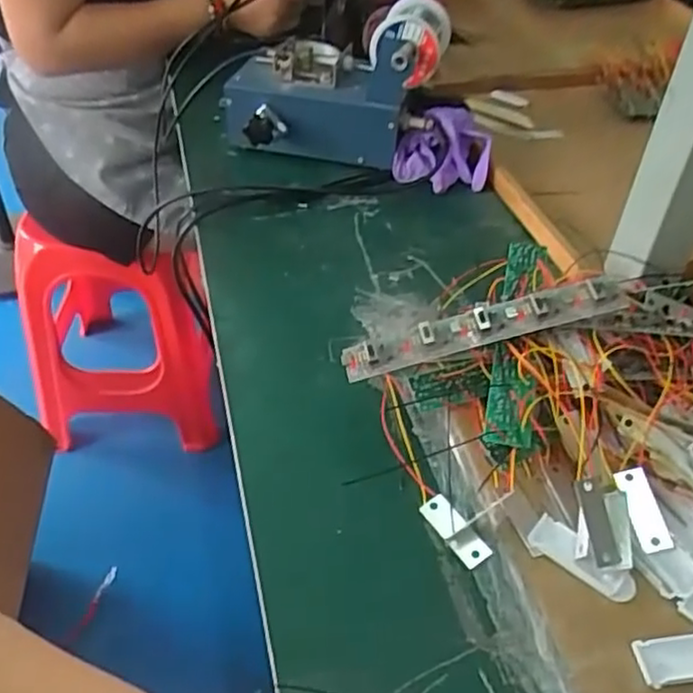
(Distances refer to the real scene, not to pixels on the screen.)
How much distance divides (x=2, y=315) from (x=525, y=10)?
1370 millimetres

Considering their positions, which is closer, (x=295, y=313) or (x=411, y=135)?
(x=295, y=313)

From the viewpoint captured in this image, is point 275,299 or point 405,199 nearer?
point 275,299

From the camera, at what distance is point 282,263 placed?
57.7 centimetres

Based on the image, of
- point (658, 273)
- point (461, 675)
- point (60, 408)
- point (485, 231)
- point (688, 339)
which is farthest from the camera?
point (60, 408)

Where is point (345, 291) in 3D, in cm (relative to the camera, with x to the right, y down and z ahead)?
(-0.1, -4.4, 54.2)

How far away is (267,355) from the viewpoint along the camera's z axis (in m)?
0.504

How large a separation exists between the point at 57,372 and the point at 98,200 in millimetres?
414

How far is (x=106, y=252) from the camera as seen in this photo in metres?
1.073

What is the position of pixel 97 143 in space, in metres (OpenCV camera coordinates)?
(-0.353, -0.289, 0.980)

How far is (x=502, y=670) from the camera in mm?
336

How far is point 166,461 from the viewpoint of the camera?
1411 mm

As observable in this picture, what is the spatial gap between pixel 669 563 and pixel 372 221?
0.369 m

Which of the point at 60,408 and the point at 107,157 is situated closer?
the point at 107,157

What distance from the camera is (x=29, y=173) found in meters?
1.046

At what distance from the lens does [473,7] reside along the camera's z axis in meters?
0.998

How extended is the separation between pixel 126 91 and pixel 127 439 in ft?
2.392

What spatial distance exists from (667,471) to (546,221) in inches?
10.95

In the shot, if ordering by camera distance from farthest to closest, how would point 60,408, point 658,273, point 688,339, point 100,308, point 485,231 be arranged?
1. point 100,308
2. point 60,408
3. point 485,231
4. point 658,273
5. point 688,339

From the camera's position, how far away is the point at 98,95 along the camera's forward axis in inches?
37.17

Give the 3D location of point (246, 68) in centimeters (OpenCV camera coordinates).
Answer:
(-9.6, -26.7, 66.3)

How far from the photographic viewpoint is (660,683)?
32.5 cm

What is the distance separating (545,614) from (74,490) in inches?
50.72
